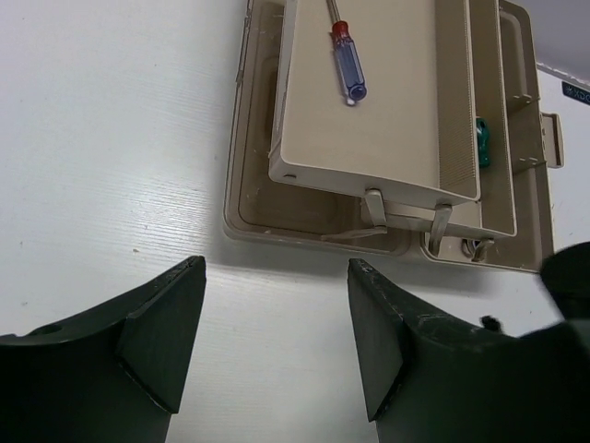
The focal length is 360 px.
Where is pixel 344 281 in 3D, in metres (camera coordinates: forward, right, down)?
(0.495, 0.077, 0.078)

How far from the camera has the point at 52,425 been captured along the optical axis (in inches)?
2.37

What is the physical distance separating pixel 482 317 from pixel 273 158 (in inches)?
16.75

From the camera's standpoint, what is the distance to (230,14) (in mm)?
523

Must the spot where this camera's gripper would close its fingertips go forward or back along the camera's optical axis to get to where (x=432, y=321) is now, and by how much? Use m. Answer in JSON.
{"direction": "back", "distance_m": 0.068}

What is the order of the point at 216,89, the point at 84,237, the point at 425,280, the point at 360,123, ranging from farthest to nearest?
the point at 425,280 → the point at 216,89 → the point at 84,237 → the point at 360,123

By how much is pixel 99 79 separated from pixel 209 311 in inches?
12.52

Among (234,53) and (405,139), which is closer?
(405,139)

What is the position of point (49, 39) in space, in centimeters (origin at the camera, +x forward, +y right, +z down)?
(43.8, -29.2, -22.7)

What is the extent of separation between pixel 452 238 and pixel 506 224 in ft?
0.515

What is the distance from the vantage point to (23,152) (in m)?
0.405

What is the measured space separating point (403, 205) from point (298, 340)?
0.737ft

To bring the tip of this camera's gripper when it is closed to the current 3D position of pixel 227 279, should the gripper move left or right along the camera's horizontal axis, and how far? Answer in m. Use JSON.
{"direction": "left", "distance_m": 0.070}

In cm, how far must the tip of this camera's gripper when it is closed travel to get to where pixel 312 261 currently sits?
34.1

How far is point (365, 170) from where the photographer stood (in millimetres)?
305

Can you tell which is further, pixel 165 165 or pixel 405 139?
pixel 165 165

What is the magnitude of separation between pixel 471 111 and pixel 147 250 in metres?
0.371

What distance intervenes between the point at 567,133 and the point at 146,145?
2.556 feet

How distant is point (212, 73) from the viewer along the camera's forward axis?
496 millimetres

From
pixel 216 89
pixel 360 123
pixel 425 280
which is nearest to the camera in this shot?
pixel 360 123

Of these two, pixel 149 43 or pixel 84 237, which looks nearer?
pixel 84 237

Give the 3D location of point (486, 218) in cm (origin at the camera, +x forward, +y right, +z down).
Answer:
(42.0, 23.2, -0.8)

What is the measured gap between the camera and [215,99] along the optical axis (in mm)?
490

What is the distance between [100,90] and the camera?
0.445m

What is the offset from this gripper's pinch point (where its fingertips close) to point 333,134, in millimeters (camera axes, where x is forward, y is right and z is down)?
(151, 43, -92)

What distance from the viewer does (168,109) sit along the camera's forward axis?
46.7 cm

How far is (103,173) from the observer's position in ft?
1.402
